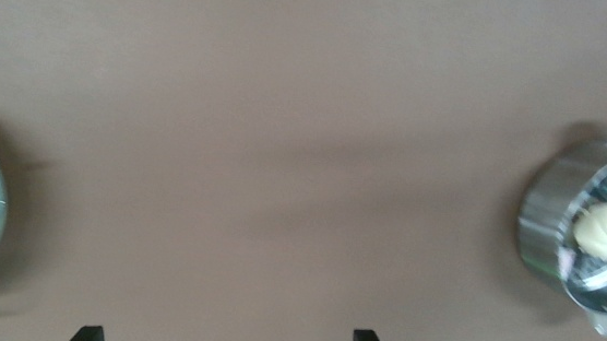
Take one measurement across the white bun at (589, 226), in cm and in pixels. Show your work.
Real span ~ 6.5 cm
Endpoints: (589, 209), (589, 254)
Span in pixels = 254 - 209 = 45 px
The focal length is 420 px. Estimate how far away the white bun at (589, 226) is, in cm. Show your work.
Depth = focal length * real span / span in pixels = 420 * 6.5 / 45 = 60.7 cm
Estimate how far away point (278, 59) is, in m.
0.52
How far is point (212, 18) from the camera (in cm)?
49.7
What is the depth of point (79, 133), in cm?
51.3
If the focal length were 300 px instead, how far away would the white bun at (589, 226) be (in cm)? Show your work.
Depth = focal length * real span / span in pixels = 300 * 6.5 / 45 = 43.3 cm
